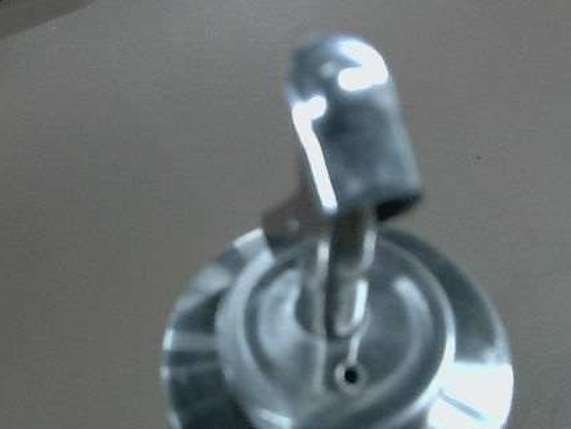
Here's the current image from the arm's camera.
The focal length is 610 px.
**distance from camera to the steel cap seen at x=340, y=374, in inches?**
approximately 3.2 in

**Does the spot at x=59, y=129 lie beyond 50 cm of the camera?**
no

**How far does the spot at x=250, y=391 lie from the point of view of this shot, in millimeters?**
approximately 80 mm

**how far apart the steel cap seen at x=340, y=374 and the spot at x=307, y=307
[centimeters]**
approximately 1.0 cm

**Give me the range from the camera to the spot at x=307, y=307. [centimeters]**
approximately 8.4 cm

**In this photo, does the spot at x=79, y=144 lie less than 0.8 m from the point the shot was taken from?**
yes

